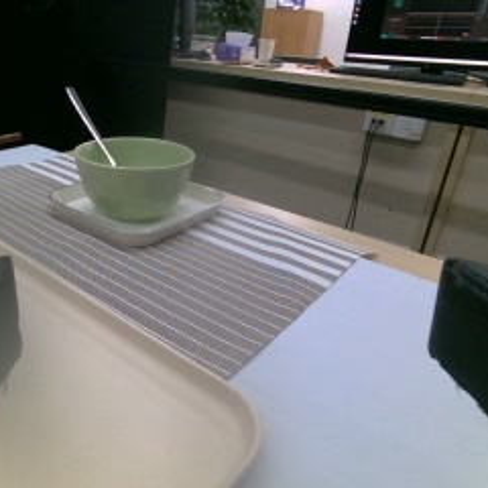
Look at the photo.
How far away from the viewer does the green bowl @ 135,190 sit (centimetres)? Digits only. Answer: 40.9
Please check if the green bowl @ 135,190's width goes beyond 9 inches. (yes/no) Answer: No.
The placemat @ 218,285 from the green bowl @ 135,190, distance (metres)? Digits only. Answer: 0.124
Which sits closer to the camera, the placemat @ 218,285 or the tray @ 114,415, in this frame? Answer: tray
